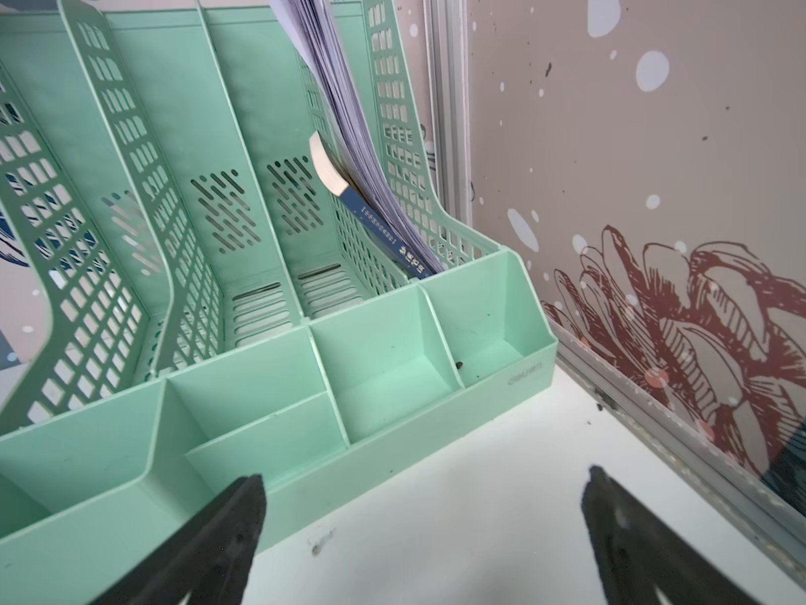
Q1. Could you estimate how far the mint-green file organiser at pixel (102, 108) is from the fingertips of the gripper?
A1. The gap from the gripper tips to the mint-green file organiser at pixel (102, 108) is around 32.7 cm.

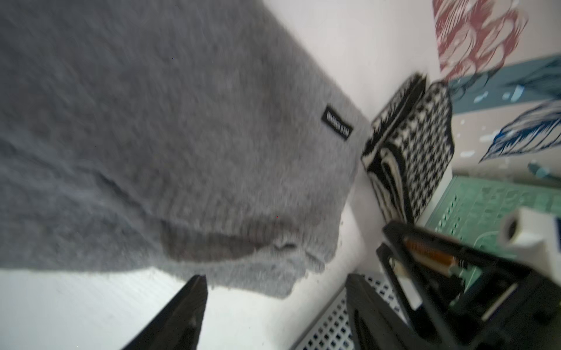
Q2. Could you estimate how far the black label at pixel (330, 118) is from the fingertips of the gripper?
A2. The gap from the gripper tips to the black label at pixel (330, 118) is around 15.7 cm.

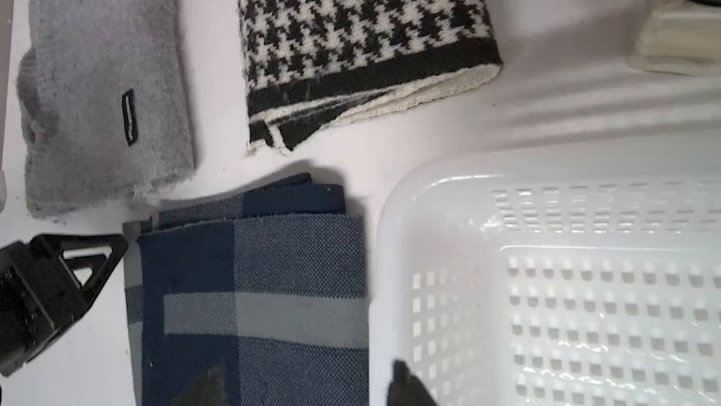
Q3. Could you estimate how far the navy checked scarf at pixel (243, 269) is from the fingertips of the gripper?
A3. The gap from the gripper tips to the navy checked scarf at pixel (243, 269) is around 25.9 cm.

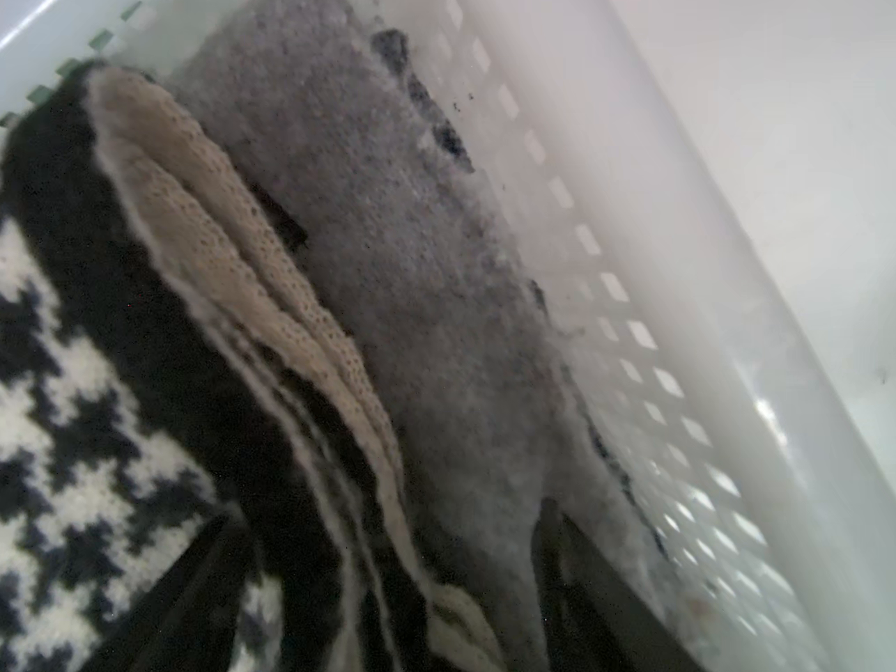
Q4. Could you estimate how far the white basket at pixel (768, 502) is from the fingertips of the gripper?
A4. The gap from the gripper tips to the white basket at pixel (768, 502) is around 6.7 cm.

